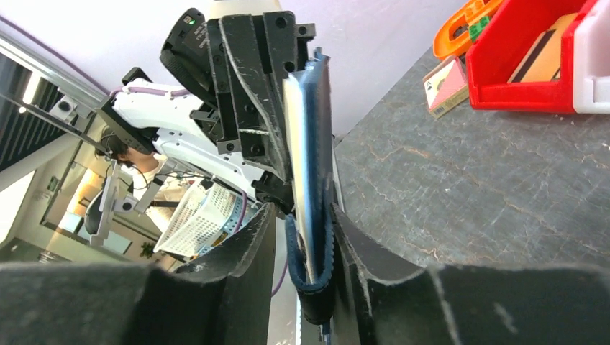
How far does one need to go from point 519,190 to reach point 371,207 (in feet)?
0.72

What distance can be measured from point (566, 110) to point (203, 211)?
77.5 centimetres

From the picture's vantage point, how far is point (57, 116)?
741 millimetres

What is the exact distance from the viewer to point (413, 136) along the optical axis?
50.2cm

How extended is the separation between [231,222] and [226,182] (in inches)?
4.49

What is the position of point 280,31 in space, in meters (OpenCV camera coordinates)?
(-0.015, -0.094, 0.205)

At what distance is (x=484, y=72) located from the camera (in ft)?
1.20

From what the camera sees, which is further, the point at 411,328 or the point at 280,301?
the point at 280,301

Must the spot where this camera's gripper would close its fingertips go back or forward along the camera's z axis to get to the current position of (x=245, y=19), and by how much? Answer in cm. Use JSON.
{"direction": "forward", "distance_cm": 5.3}

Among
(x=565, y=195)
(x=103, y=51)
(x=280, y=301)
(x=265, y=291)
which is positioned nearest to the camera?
(x=265, y=291)

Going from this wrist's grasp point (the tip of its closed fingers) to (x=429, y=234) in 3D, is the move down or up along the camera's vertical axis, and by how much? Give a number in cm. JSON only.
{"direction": "down", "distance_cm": 5.4}

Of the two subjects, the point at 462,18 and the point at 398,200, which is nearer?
the point at 398,200

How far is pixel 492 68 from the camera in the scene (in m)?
0.37

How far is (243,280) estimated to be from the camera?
0.06 m

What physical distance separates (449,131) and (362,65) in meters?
0.36

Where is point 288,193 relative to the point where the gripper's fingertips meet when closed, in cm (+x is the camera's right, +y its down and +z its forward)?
(-2.3, 1.6, 35.7)

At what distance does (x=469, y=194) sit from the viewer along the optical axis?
1.135 ft

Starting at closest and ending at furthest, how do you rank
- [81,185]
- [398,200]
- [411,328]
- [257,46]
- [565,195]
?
[411,328], [257,46], [565,195], [398,200], [81,185]

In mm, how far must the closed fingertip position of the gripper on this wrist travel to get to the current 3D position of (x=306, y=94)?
70

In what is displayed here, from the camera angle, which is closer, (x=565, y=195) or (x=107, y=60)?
(x=565, y=195)

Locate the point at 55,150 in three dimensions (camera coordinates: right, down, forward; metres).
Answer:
(-3.470, -0.322, 4.315)

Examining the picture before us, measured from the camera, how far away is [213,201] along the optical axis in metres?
0.86

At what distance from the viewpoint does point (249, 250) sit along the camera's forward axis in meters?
0.09

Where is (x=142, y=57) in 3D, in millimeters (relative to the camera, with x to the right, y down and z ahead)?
(-373, -269, 717)

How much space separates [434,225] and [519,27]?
253 millimetres

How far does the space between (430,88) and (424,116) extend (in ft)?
0.15
